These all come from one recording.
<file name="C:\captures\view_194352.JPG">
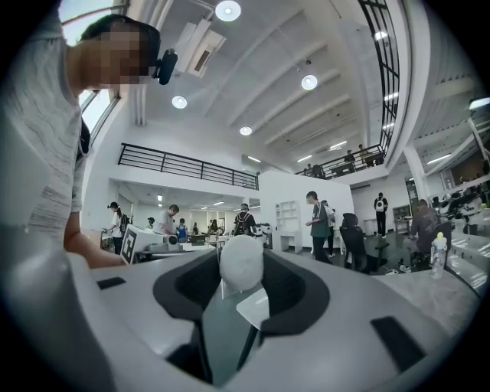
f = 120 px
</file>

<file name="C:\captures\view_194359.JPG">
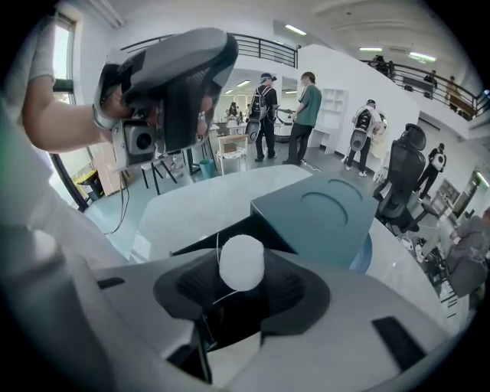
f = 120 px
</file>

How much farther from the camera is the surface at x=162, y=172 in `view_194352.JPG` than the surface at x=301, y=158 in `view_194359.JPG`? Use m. 1.36m
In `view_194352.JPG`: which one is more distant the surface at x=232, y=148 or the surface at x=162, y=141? The surface at x=232, y=148
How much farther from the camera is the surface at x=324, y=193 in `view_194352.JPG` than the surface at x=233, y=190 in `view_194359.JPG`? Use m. 3.39m
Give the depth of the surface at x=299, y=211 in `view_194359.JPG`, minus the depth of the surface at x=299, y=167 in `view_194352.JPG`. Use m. -9.37m
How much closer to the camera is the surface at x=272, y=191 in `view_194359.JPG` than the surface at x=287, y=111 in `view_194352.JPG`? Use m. 4.88m
